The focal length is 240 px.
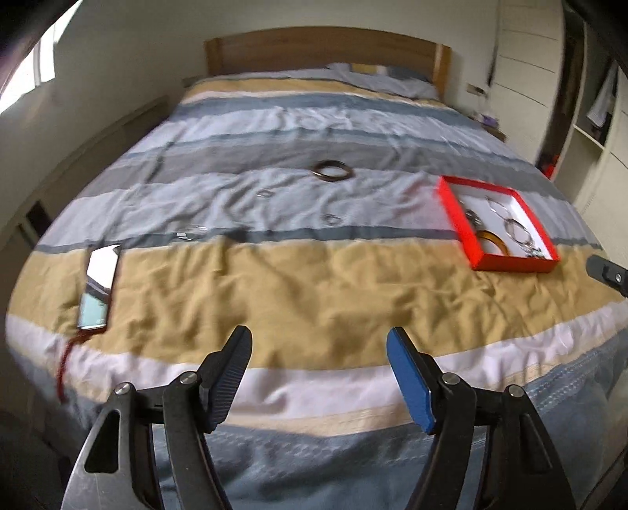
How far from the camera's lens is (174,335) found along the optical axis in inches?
9.01

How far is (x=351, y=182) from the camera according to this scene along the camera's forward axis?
0.420 metres

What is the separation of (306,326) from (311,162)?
363mm

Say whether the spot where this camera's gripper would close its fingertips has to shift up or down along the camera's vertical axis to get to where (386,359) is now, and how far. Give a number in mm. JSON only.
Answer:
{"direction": "down", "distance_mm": 56}

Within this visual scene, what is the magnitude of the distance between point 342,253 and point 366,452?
9.05 inches

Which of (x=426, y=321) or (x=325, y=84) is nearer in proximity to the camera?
(x=426, y=321)

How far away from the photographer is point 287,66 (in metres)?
1.287

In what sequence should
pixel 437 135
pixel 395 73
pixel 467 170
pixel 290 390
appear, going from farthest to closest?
pixel 395 73 → pixel 437 135 → pixel 467 170 → pixel 290 390

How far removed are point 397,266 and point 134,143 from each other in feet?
6.251

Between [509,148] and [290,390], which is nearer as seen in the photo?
[290,390]

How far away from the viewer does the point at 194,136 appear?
2.052ft

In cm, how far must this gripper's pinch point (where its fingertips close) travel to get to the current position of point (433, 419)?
8.2

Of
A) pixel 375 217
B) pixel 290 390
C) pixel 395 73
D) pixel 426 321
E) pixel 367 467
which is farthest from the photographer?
pixel 395 73

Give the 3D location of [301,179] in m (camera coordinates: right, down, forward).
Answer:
(-0.033, -0.159, 0.421)

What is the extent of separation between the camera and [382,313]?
9.47 inches

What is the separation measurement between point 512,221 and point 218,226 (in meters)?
0.547

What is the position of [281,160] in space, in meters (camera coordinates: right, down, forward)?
(-0.081, -0.225, 0.474)

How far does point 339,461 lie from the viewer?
14.7 centimetres

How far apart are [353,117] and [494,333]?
2.648 ft

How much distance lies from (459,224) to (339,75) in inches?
56.13

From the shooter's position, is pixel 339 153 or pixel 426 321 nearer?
pixel 426 321

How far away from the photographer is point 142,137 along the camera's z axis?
49.51 inches

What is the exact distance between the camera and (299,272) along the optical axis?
28.7cm

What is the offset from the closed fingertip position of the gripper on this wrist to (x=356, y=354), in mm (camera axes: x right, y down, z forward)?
(36, 49, 88)

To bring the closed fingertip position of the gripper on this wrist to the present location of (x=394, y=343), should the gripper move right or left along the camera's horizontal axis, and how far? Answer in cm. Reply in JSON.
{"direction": "right", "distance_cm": 3.5}

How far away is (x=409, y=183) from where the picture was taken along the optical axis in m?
0.428

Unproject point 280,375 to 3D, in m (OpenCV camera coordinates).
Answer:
(-0.035, 0.099, 0.204)
